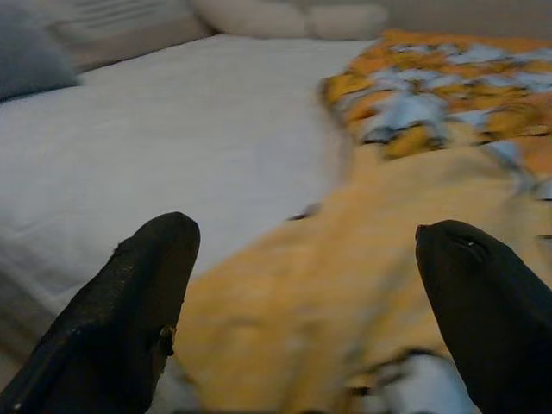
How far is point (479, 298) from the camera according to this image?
0.244 feet

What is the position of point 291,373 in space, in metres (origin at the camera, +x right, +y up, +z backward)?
(0.008, -0.111, -0.234)

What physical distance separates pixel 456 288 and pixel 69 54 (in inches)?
45.75

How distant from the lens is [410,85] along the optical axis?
0.696 metres

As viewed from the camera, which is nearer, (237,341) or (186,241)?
(186,241)

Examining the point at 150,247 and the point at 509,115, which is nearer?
the point at 150,247

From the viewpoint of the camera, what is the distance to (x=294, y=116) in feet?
2.140

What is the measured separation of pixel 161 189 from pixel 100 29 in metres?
0.821

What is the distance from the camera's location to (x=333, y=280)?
0.256 m

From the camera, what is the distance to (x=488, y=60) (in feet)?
2.738

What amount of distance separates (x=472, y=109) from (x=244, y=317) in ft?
1.702

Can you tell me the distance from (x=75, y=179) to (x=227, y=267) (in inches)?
13.18

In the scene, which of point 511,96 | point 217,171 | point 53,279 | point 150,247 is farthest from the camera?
point 511,96

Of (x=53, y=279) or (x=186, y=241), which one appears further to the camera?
(x=53, y=279)

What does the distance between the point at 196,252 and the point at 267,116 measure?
58.5 cm

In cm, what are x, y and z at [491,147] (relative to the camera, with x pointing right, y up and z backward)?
(21.7, 6.1, -35.9)

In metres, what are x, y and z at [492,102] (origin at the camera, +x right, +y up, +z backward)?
(0.365, 0.179, -0.601)

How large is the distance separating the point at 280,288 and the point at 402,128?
241mm

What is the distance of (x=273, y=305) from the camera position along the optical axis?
270 millimetres

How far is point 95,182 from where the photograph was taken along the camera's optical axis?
504mm

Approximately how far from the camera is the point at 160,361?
7.7 cm

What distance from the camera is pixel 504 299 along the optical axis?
0.220ft

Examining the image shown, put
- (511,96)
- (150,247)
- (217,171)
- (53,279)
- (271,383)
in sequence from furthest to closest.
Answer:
(511,96)
(217,171)
(53,279)
(271,383)
(150,247)
